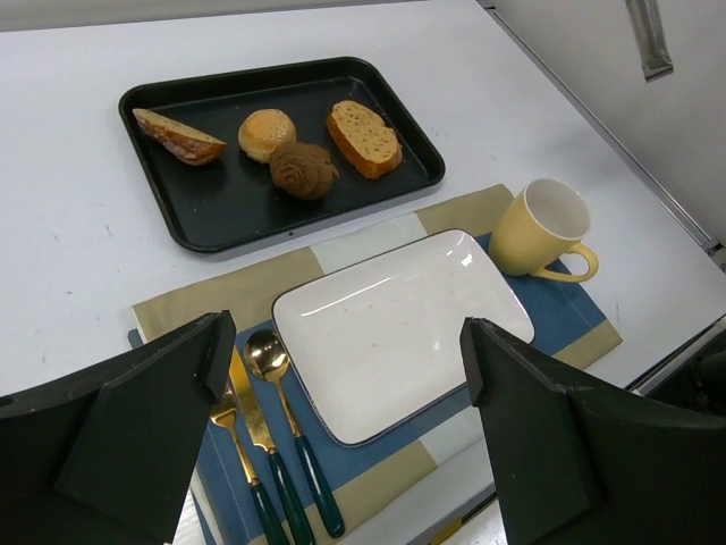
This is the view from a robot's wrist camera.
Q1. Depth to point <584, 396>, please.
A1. The depth is 81 mm.

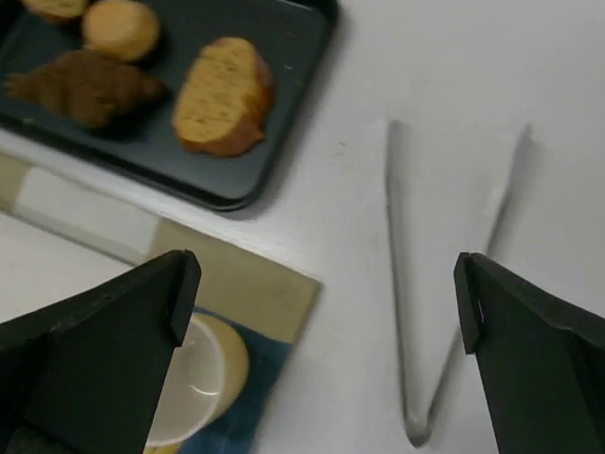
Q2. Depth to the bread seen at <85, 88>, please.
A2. The depth is 421 mm.

